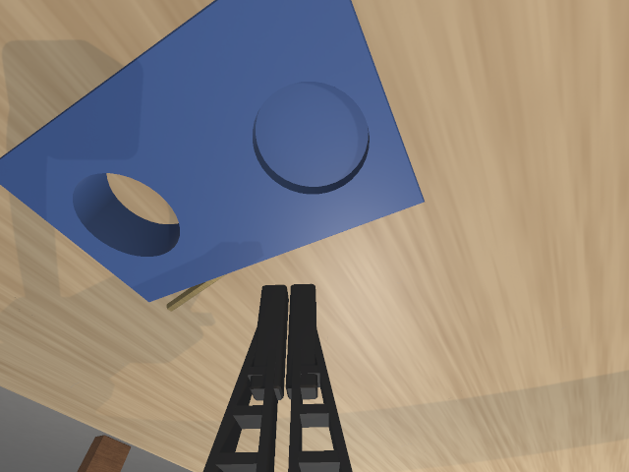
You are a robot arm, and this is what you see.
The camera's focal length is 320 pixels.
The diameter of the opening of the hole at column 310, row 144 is 1.7 in.
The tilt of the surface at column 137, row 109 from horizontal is 0 deg.
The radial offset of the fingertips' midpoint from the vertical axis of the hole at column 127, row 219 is 3.1 in.
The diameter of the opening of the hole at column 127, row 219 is 1.8 in.
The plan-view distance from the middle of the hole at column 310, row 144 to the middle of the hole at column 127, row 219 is 3.5 in.
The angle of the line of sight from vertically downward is 40 deg.
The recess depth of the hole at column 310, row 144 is 0.2 in.
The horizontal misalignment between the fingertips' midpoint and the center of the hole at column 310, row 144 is 1.3 in.
